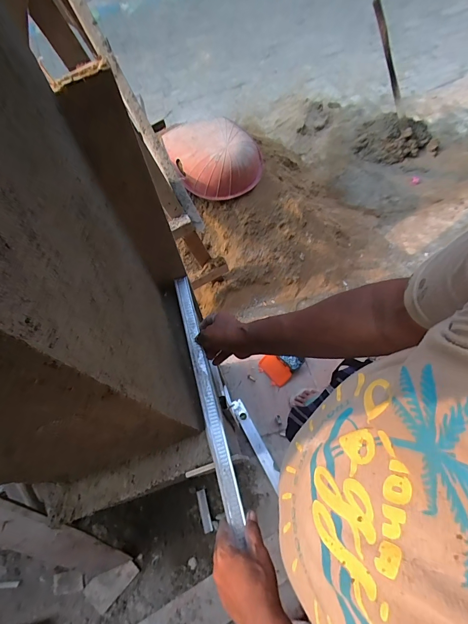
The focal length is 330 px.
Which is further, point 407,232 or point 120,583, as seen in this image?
point 407,232

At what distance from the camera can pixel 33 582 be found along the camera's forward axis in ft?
3.601

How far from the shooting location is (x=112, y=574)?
41.44 inches

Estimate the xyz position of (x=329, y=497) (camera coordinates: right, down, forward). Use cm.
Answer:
(8.5, 16.5, 29.0)

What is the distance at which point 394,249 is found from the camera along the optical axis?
1776 mm

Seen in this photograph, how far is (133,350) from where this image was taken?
13.04 inches

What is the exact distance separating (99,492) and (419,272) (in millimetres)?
604

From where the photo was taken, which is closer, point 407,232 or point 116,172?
point 116,172

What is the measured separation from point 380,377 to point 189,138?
146.7 centimetres

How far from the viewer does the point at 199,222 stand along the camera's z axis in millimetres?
1129

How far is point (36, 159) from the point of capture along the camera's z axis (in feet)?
0.761

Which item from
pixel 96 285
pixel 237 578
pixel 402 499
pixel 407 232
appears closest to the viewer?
pixel 402 499

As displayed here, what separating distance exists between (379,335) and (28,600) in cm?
143.6

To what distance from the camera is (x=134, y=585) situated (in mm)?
1062

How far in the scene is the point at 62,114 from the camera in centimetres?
37.0

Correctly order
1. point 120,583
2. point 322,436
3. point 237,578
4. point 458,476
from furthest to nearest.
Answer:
point 120,583 > point 237,578 > point 322,436 > point 458,476

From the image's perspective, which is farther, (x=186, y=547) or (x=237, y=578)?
(x=186, y=547)

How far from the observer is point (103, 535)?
1128 millimetres

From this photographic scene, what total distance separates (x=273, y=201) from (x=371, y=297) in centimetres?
131.3

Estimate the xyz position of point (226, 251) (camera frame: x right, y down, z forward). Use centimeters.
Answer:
(-3.8, -29.1, 157.2)

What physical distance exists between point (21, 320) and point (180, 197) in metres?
1.012

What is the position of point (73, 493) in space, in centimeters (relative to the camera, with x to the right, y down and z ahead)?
(-28.4, 32.1, 57.8)

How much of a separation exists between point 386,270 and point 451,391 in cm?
165.0
